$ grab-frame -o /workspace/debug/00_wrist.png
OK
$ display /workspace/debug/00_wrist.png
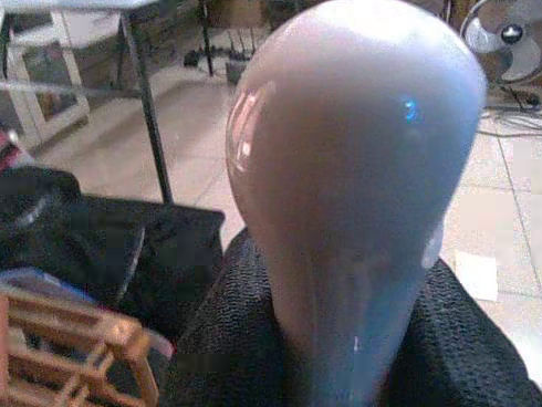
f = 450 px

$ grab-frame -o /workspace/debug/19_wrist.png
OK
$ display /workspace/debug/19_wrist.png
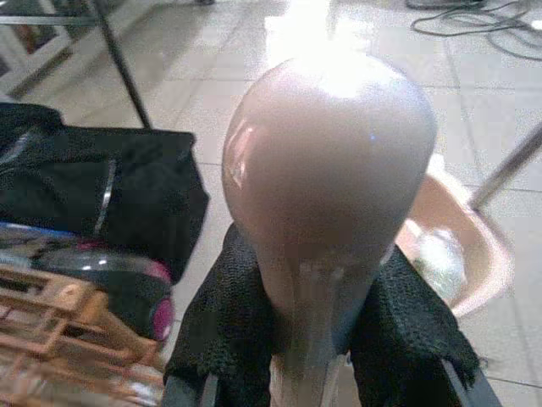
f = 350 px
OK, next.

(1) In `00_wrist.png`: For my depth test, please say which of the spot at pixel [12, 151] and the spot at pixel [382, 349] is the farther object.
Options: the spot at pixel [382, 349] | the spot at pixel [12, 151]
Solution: the spot at pixel [12, 151]
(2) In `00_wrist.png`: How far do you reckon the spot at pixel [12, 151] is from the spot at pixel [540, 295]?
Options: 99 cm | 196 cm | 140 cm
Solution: 140 cm
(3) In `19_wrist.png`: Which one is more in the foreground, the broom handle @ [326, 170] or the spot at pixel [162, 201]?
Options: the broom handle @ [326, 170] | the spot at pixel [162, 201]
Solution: the broom handle @ [326, 170]
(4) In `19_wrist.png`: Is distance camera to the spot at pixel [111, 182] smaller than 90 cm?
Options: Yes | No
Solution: Yes
